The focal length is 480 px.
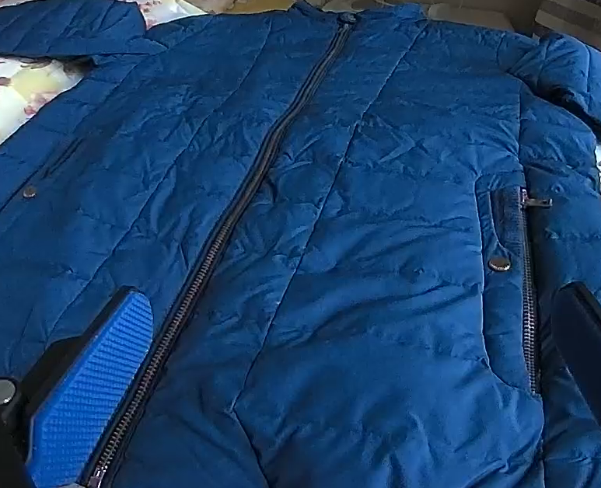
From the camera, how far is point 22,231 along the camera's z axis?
29.9cm

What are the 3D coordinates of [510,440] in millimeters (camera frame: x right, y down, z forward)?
(85, 88, 179)

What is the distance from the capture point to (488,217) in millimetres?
301

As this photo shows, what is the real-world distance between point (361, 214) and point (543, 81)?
0.257m

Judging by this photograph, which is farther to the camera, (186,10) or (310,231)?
(186,10)

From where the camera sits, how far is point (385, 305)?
237 millimetres

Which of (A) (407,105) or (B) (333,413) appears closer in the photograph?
(B) (333,413)

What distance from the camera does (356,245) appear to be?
275 millimetres

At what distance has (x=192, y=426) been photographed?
0.195 meters

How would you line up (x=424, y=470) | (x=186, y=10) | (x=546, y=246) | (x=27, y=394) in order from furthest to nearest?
(x=186, y=10) > (x=546, y=246) > (x=424, y=470) > (x=27, y=394)

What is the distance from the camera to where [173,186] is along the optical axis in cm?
33.0

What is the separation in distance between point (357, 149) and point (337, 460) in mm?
234

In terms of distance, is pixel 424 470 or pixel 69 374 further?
pixel 424 470

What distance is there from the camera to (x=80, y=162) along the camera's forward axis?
14.15 inches

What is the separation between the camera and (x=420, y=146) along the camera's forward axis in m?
0.347

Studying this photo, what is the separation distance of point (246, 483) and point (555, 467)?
0.126 meters

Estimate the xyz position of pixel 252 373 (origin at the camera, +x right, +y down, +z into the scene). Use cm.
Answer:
(-2.2, 5.8, 21.0)

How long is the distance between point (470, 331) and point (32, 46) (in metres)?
0.571

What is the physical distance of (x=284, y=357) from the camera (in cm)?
21.4

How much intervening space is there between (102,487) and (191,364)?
74mm

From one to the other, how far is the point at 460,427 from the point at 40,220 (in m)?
0.290

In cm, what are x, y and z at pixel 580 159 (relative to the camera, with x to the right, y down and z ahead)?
(22.7, -6.2, 33.9)

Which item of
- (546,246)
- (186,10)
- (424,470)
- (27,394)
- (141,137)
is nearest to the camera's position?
(27,394)
